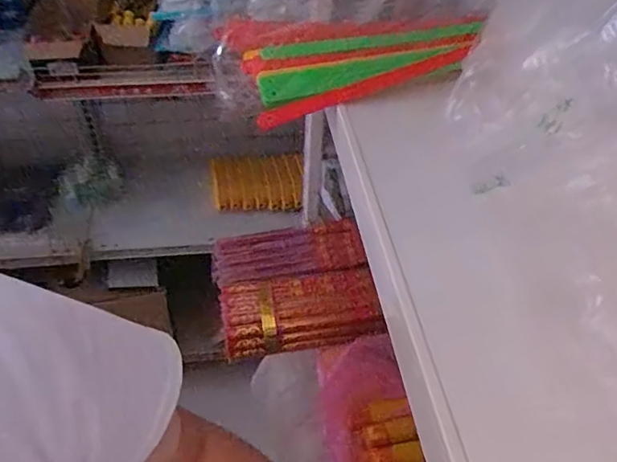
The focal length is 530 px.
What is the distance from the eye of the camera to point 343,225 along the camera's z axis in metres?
0.895

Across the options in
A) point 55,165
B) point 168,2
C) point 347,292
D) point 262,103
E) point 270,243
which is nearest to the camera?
point 262,103

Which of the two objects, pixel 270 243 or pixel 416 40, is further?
pixel 270 243

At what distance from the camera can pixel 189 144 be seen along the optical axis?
4.273ft

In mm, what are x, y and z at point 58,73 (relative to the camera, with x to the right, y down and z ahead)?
(-490, -309, 1043)

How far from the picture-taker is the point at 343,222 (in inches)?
35.28

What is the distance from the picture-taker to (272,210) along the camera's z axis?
4.338ft

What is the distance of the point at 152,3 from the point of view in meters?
1.033

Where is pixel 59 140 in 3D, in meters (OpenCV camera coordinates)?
(-0.594, -0.216, 1.269)

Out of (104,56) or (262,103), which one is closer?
(262,103)

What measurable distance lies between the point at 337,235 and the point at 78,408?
0.659 metres

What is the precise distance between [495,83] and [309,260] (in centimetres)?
47.5

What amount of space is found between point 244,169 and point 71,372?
109.2cm

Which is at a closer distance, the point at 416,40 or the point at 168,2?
the point at 416,40

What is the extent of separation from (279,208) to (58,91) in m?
0.546

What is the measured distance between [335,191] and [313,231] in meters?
0.396

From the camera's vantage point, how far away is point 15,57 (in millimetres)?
995

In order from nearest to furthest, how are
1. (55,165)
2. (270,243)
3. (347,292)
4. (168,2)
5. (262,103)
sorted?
(262,103) → (347,292) → (270,243) → (168,2) → (55,165)

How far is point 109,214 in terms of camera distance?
132.2 centimetres

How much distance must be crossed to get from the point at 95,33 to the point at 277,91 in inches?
25.48

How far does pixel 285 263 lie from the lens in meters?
0.843

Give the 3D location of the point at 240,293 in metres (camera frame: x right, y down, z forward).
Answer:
(-0.100, 0.093, 0.792)

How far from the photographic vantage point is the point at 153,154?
1325 millimetres
